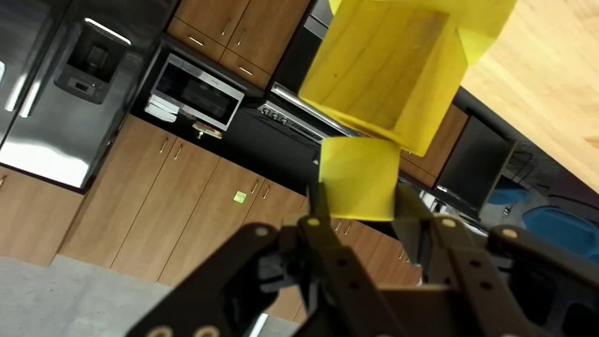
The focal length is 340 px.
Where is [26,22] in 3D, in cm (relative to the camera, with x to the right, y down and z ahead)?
(-139.5, -74.9, 175.7)

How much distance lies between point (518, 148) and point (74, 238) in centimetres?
368.3

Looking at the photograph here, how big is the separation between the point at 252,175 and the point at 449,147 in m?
1.697

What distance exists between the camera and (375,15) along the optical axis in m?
0.147

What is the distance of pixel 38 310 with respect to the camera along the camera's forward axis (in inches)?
104.84

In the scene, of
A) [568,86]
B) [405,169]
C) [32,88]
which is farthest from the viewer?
[405,169]

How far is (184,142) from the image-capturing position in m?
2.493

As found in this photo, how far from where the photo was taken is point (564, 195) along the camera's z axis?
2.587 m

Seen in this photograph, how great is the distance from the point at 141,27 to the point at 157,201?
46.63 inches

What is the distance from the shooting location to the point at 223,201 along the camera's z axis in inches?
105.54

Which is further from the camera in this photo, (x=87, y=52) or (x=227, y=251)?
(x=87, y=52)

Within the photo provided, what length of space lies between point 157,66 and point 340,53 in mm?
2499

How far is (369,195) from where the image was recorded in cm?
15.4

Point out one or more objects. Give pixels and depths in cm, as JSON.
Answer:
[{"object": "small yellow block", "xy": [360, 180], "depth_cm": 15.5}, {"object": "larger yellow block", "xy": [374, 66], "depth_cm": 14.0}]

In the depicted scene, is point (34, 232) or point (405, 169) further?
point (405, 169)

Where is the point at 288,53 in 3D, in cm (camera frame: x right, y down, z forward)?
(-8.0, -77.6, 231.5)

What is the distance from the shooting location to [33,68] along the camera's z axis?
5.835 ft

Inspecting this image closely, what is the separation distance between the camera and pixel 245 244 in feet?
0.359
